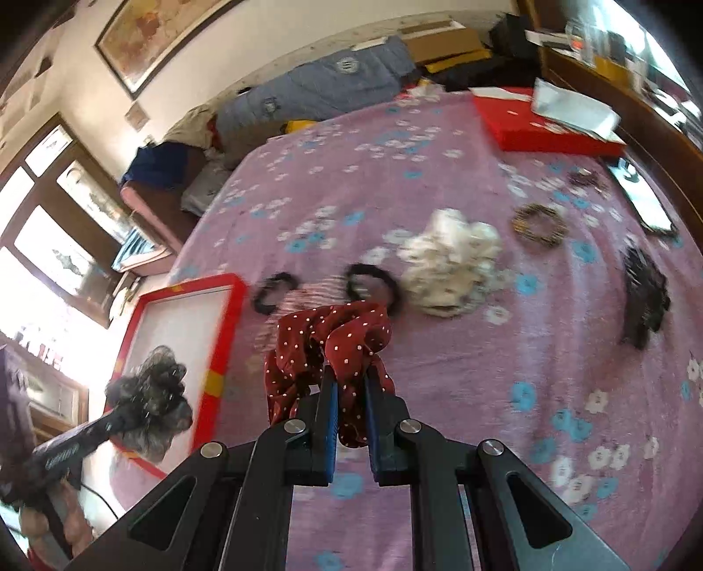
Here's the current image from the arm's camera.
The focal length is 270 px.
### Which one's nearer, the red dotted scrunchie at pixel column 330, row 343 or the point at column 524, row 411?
The red dotted scrunchie at pixel column 330, row 343.

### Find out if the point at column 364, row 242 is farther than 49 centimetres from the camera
No.

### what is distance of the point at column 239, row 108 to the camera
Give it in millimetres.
About 1406 millimetres.

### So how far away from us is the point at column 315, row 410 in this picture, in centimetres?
About 8.9 centimetres.

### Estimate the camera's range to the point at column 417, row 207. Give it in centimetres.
About 29.8 centimetres.

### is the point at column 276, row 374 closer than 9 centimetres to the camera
No.

